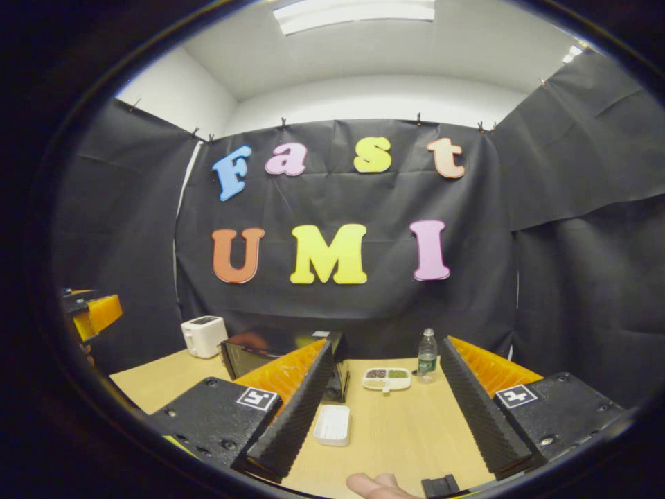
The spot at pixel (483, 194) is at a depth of 95.7 cm.
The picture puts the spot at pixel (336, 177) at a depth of 111.3 cm.
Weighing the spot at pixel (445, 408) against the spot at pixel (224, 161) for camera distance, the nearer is the spot at pixel (445, 408).
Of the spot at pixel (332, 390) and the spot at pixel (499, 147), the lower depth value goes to the spot at pixel (332, 390).
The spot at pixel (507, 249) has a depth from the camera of 86.3 cm.
